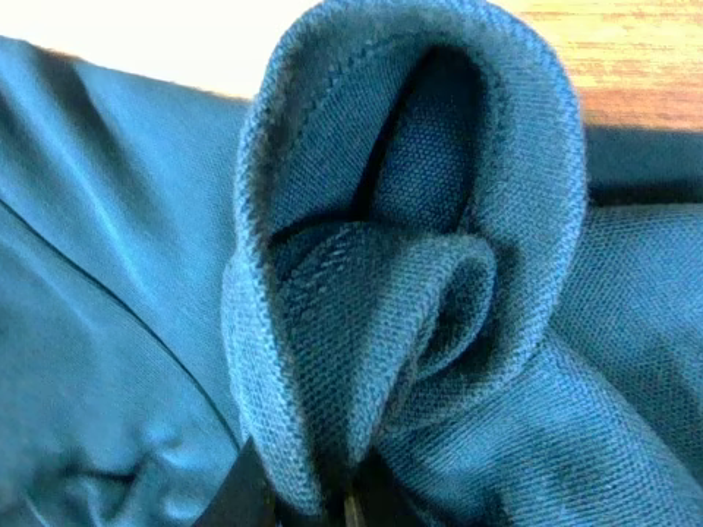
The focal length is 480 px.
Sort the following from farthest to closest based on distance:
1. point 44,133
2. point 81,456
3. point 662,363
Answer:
1. point 81,456
2. point 44,133
3. point 662,363

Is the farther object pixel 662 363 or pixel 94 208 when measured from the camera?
pixel 94 208

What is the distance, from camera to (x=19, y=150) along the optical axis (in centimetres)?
15.6

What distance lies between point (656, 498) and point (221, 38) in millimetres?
172

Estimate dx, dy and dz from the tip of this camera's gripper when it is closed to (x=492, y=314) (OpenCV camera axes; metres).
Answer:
(0.038, -0.023, 0.014)

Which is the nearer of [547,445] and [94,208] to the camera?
[547,445]

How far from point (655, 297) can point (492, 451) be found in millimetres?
60

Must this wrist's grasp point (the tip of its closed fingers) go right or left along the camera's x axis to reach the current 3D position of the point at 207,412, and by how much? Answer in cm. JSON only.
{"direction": "left", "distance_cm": 4.5}

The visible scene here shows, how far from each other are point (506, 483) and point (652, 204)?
0.09 m

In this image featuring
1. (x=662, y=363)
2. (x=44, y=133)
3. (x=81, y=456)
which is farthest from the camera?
(x=81, y=456)

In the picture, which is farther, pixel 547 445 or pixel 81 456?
pixel 81 456

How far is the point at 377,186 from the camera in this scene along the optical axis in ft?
0.40

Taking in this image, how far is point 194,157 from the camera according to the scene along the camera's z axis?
0.15 m

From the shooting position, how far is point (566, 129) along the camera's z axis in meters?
0.10

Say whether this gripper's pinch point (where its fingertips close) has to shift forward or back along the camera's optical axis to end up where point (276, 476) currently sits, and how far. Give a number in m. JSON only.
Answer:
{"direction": "back", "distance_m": 0.024}

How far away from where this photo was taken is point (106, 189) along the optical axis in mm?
153

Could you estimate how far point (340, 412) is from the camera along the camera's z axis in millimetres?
78

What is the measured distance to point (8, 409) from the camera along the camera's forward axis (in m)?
0.18

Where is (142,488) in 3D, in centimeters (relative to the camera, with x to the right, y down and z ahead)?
(-8.0, 8.6, 17.5)

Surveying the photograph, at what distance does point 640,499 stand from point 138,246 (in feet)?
0.50

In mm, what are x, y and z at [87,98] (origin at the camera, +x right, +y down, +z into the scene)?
(-91, -56, 156)

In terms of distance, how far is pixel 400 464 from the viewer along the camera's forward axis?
12.2 centimetres

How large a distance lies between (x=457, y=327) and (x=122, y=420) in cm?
13.8

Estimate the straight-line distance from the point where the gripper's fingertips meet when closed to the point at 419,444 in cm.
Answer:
3.6

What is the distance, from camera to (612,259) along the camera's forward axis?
12.8 centimetres

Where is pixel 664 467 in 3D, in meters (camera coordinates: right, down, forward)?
(0.067, 0.044, 0.106)
